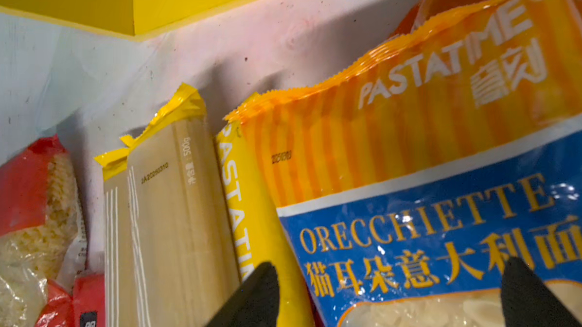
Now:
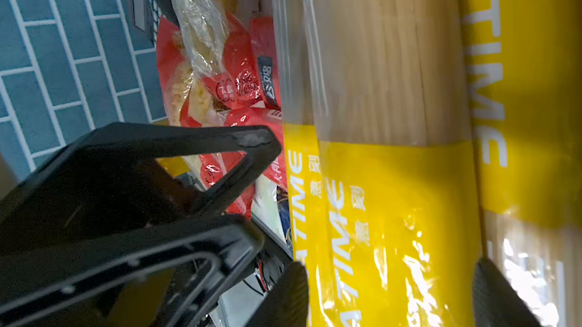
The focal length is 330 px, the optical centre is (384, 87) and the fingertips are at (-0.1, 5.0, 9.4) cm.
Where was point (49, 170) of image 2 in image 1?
out of view
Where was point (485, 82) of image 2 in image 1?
[245, 273]
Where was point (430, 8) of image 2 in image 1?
[213, 244]
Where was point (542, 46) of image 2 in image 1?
[267, 246]
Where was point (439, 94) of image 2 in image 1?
[217, 287]
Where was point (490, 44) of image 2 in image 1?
[246, 255]
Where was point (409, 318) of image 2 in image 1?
out of view
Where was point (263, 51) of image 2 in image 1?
[87, 307]
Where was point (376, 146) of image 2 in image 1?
out of view
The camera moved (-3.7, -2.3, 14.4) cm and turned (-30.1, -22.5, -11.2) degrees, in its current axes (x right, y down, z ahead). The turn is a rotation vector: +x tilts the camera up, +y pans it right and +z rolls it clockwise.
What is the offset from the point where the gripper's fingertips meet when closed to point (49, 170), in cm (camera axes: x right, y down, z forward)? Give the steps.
Same point in image 1: out of view, so can't triangulate
Estimated depth ≈ 11.5 cm
Right of the camera ≈ -11.7 cm
Down from the camera ≈ 2.7 cm
Offset = (right, down, depth) - fingertips = (-11.7, 2.7, 11.5) - (-0.1, 5.0, 9.4) = (-11.6, -2.3, 2.1) cm
Between the fingers? no
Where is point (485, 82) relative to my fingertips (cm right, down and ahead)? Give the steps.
Same point in image 1: (245, 273)
Lens distortion: small
Corrected for the turn = (245, 273) rotated by (30.1, 22.5, 11.2) degrees = (380, 63)
Disparity in x = 380 - 485 = -105 px
Pixels from centre = 380 - 384 = -4 px
Depth = (focal length * move right - pixels from centre * move ahead) / disparity = (330 * (-3.7) - (-4) * 14.4) / (-105) = (-1221 - (-57.6)) / (-105) = -1163.4 / (-105) = 11.1 cm
Right of the camera = (x - centre x) * depth / focal length = (485 - 384) * 11.1 / 330 = 3.4 cm
Down from the camera = (y - centre y) * depth / focal length = (82 - 87) * 11.1 / 330 = -0.2 cm
Offset = (right, down, depth) - fingertips = (3.4, -0.2, 11.1) - (-0.1, 5.0, 9.4) = (3.5, -5.2, 1.7) cm
Between the fingers? no
